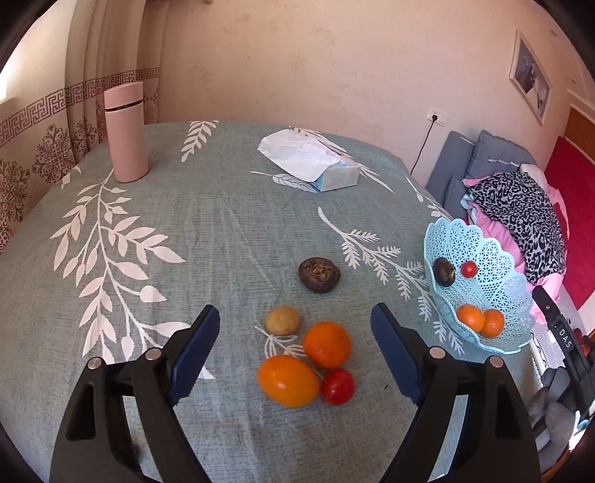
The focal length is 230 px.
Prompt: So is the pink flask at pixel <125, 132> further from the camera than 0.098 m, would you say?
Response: yes

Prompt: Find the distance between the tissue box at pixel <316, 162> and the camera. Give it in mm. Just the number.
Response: 329

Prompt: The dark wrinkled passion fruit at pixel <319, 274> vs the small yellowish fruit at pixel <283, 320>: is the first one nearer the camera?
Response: no

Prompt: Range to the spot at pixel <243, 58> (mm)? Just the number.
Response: 730

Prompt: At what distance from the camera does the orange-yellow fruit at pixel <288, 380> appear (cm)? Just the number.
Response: 13.3

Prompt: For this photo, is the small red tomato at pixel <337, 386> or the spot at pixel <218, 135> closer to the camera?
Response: small red tomato at pixel <337, 386>

